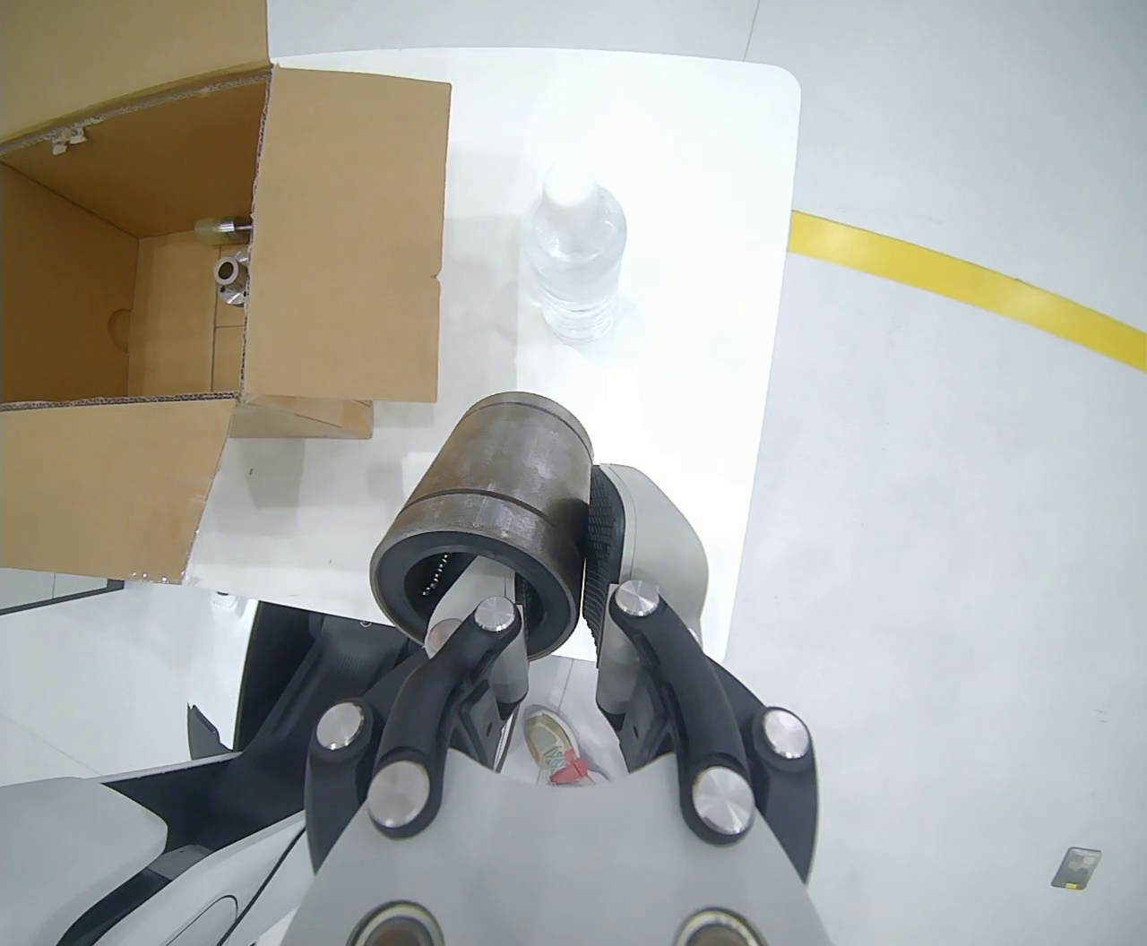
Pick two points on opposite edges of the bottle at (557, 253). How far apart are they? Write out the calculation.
Actual span ≈ 6.6 cm
Edges: (523, 249), (621, 262)
Apparent span = √((621 - 523)² + (262 - 249)²) = 99 px
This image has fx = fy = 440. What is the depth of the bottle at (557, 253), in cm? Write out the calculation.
Distance = focal length × actual span / apparent span = 440 × 6.6 / 99 = 29.3 cm
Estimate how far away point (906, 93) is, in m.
1.038
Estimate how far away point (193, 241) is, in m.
0.459
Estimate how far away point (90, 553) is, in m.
0.240
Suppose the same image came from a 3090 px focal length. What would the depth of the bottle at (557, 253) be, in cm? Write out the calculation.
Distance = focal length × actual span / apparent span = 3090 × 6.6 / 99 = 206.0 cm
